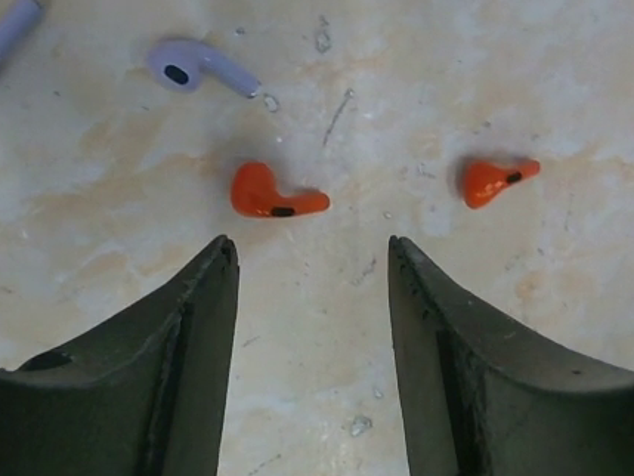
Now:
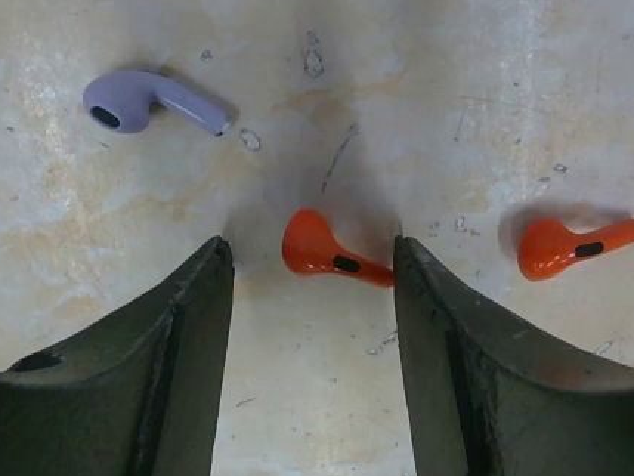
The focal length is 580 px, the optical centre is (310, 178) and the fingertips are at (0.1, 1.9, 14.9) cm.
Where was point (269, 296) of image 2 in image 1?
[276, 237]
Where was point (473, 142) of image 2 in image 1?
[431, 105]
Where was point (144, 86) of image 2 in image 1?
[194, 54]
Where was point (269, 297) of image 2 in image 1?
[276, 239]
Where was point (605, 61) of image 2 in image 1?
[513, 46]
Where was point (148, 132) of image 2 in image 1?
[194, 94]
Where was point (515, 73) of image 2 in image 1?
[459, 53]
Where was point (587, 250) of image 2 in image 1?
[504, 186]
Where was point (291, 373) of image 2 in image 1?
[290, 309]
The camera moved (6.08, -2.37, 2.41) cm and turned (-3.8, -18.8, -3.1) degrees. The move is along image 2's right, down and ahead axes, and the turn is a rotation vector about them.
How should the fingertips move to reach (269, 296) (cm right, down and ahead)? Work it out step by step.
Same point in image 1: (276, 237)
Lens distortion: small
Without the rotation = (276, 237) rotated by (3.8, 18.8, 3.1) degrees = (468, 203)
Parallax in x = 468 - 269 = 199 px
Pixels from centre = 468 - 310 = 158 px
Depth = (focal length × move right - pixels from centre × move ahead) / parallax = (580 × 6.08 - 158 × 2.41) / 199 = (3526.4 - 380.78) / 199 = 3145.62 / 199 = 15.8 cm
Right of the camera = (x - centre x) × depth / focal length = (269 - 310) × 15.8 / 580 = -1.1 cm
Down from the camera = (y - centre y) × depth / focal length = (296 - 178) × 15.8 / 580 = 3.2 cm
Offset = (right, down, depth) - fingertips = (-1.1, 3.2, 15.8) - (0.1, 1.9, 14.9) = (-1.2, 1.3, 0.9) cm
Would the fingertips close on that exact spot? maybe
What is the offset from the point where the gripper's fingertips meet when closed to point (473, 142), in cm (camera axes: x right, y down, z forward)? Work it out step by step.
Same point in image 1: (431, 105)
Lens distortion: small
Without the rotation = (431, 105) rotated by (3.8, 18.8, 3.1) degrees = (661, 66)
Parallax in x = 661 - 473 = 188 px
Pixels from centre = 661 - 310 = 351 px
Depth = (focal length × move right - pixels from centre × move ahead) / parallax = (580 × 6.08 - 351 × 2.41) / 188 = (3526.4 - 845.91) / 188 = 2680.49 / 188 = 14.3 cm
Right of the camera = (x - centre x) × depth / focal length = (473 - 310) × 14.3 / 580 = 4.0 cm
Down from the camera = (y - centre y) × depth / focal length = (142 - 178) × 14.3 / 580 = -0.9 cm
Offset = (right, down, depth) - fingertips = (4.0, -0.9, 14.3) - (0.1, 1.9, 14.9) = (3.9, -2.8, -0.6) cm
Would the fingertips close on that exact spot? no
